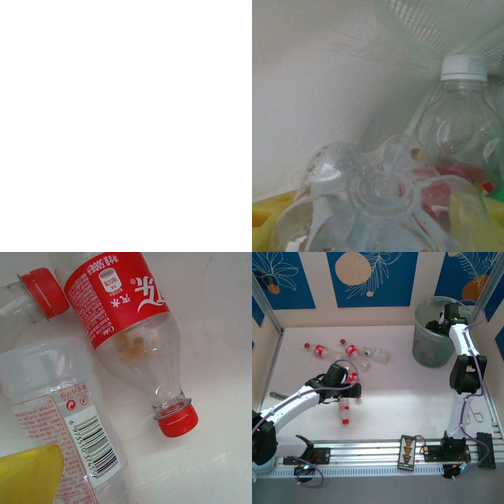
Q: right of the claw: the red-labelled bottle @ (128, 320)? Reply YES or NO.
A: NO
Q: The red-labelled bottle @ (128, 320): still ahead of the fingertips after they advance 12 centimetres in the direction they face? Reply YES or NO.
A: NO
